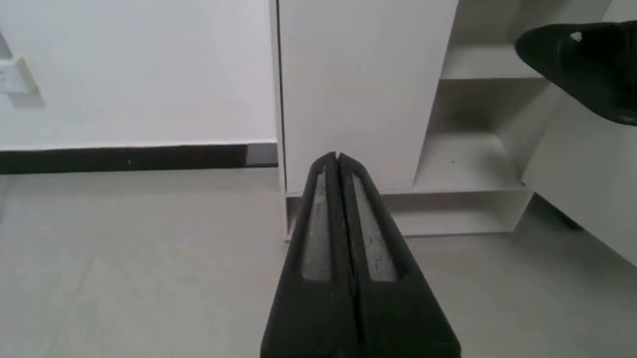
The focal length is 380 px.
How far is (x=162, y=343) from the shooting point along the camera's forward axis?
0.662 meters

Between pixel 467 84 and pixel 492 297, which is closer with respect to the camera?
pixel 492 297

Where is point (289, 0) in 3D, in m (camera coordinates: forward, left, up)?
(0.512, 0.041, 0.246)

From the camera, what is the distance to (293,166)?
0.697 meters

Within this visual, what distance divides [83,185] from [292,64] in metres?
0.708

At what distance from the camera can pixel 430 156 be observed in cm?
85.9

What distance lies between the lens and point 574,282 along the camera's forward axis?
0.806 m

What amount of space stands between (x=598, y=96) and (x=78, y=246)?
0.954 m

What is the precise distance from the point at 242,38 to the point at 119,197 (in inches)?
19.64

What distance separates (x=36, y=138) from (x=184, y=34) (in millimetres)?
487

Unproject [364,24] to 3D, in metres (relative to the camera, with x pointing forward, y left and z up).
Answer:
(0.548, -0.066, 0.226)

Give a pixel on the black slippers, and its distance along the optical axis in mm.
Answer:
(613, 64), 390 mm

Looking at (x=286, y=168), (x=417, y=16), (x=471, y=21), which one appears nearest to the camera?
(x=417, y=16)

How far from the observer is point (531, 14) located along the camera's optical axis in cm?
76.6

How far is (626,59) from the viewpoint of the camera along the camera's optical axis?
0.379 meters

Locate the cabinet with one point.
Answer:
(365, 75)

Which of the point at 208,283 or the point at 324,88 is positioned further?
the point at 208,283

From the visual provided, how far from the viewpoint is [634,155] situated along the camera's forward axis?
592 mm

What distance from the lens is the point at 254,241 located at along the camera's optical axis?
33.16 inches
